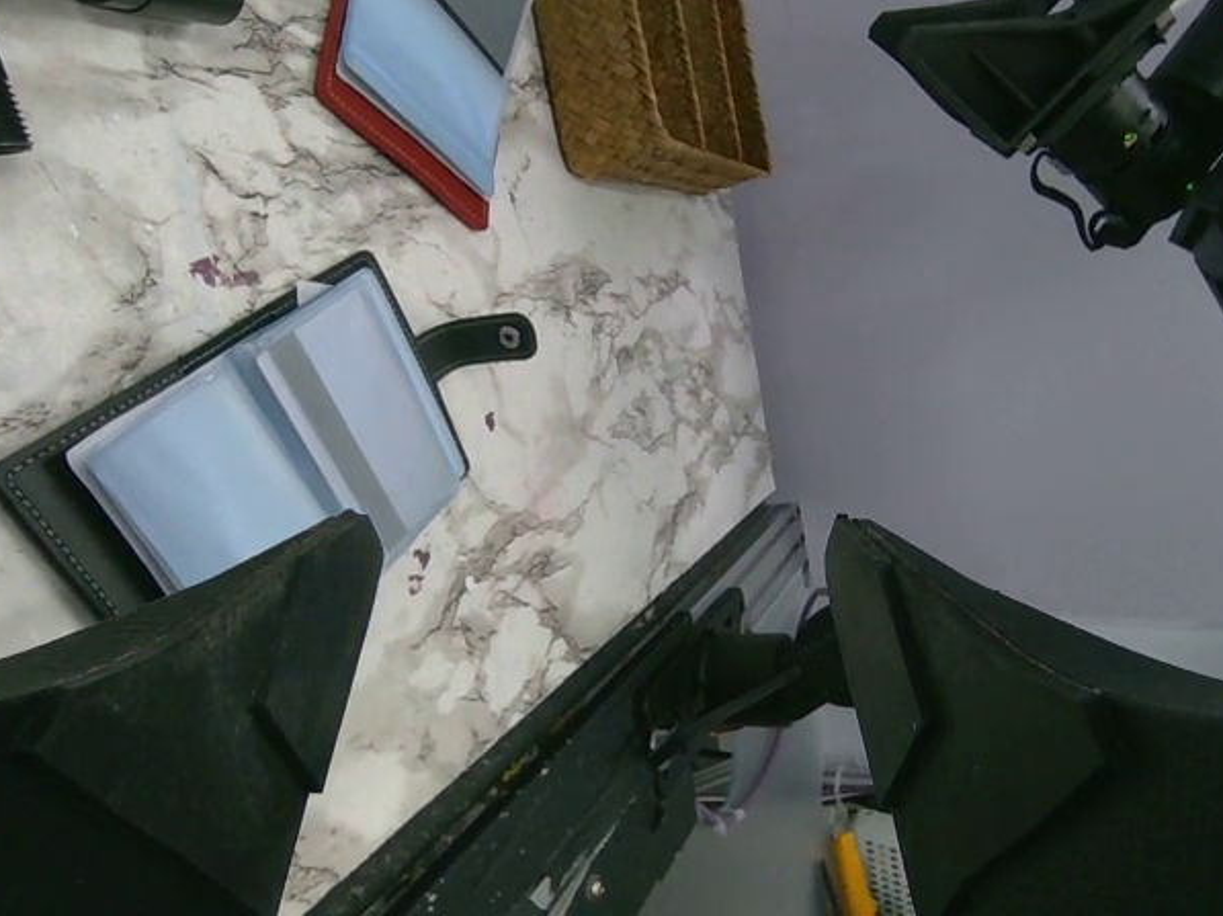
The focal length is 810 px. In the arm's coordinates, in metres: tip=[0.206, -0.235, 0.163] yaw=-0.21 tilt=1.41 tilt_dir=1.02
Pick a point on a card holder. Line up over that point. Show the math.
Card holder: at (62, 517)
Spot straight below the gripper: (122, 582)
Error right in the picture ≈ -0.017 m
Error up in the picture ≈ 0.015 m
Picture right, in the arm's axes = (cos(yaw), sin(yaw)) = (cos(-0.21), sin(-0.21)) = (0.978, -0.208)
Picture up, in the arm's axes = (-sin(yaw), cos(yaw)) = (0.208, 0.978)
Move = error right · picture right + error up · picture up = -0.017 · (0.978, -0.208) + 0.015 · (0.208, 0.978) = (-0.014, 0.018) m
Goal = tip + move = (0.206, -0.235) + (-0.014, 0.018) = (0.192, -0.217) m
Length of the move = √((-0.014)² + 0.018²) = 0.023 m
Lined up before the move (within 0.02 m)? 0.023 ≥ 0.02, so no
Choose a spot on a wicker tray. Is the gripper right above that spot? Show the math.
Wicker tray: at (685, 91)
Spot straight below the gripper: (122, 582)
Error right in the picture ≈ 0.257 m
Error up in the picture ≈ 0.338 m
Picture right, in the arm's axes = (cos(yaw), sin(yaw)) = (cos(-0.21), sin(-0.21)) = (0.978, -0.208)
Picture up, in the arm's axes = (-sin(yaw), cos(yaw)) = (0.208, 0.978)
Move = error right · picture right + error up · picture up = 0.257 · (0.978, -0.208) + 0.338 · (0.208, 0.978) = (0.322, 0.277) m
Goal = tip + move = (0.206, -0.235) + (0.322, 0.277) = (0.528, 0.042) m
Length of the move = √(0.322² + 0.277²) = 0.425 m
Lined up (within 0.02 m)? 0.425 ≥ 0.02, so no
